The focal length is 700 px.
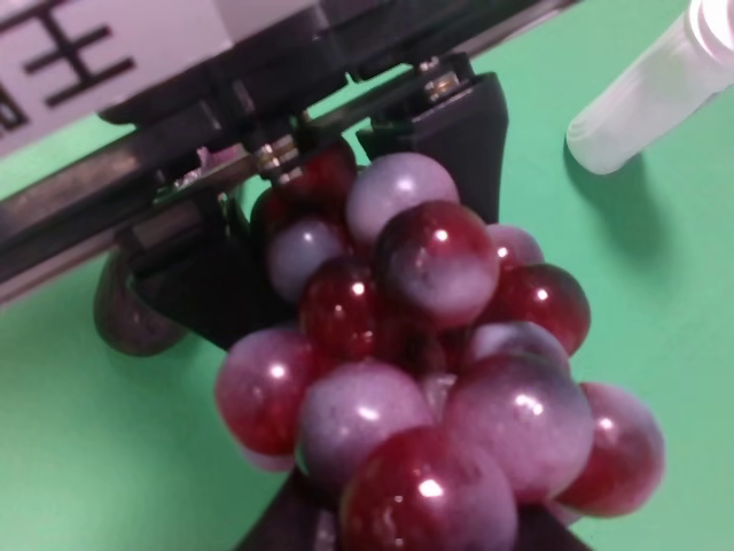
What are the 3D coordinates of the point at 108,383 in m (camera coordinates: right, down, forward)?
(-0.120, 0.049, 0.324)

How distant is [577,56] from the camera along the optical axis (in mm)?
419

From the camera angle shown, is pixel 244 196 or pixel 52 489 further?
pixel 244 196

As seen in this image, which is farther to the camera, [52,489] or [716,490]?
[716,490]

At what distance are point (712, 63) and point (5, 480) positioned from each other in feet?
1.129

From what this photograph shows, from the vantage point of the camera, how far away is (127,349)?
0.305 meters

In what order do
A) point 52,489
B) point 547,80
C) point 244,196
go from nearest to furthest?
point 52,489
point 244,196
point 547,80

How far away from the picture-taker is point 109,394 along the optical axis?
0.323 meters

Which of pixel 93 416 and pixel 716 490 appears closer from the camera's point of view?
pixel 93 416

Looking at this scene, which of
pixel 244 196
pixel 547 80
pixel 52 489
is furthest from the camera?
pixel 547 80

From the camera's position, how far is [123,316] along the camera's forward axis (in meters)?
0.297

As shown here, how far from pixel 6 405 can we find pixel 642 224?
0.340 m

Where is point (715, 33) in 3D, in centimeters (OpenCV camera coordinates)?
(13.4, -9.5, 27.4)

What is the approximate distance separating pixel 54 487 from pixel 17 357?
0.198 ft

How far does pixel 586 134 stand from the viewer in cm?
37.3

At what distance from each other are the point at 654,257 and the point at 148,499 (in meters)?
0.295

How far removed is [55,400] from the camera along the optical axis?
1.043ft

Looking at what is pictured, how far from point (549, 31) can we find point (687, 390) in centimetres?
22.1

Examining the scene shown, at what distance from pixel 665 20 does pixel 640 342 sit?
0.205m

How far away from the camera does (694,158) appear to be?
0.418 meters

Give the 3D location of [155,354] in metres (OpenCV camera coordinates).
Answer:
(-0.096, 0.034, 0.314)

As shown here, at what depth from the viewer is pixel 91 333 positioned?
12.90 inches

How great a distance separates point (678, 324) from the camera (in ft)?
1.292
